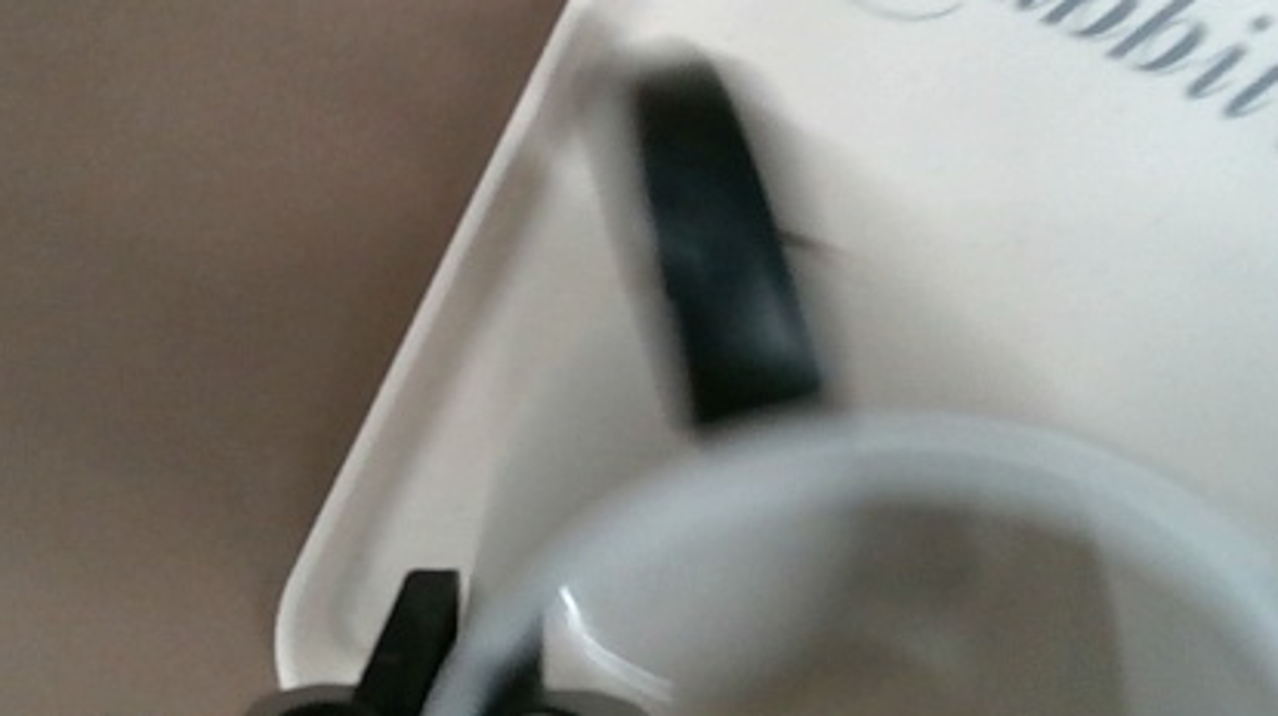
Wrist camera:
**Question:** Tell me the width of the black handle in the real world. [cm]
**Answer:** 1.3

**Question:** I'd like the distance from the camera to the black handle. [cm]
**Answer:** 12.6

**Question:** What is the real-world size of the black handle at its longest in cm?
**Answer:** 4.2

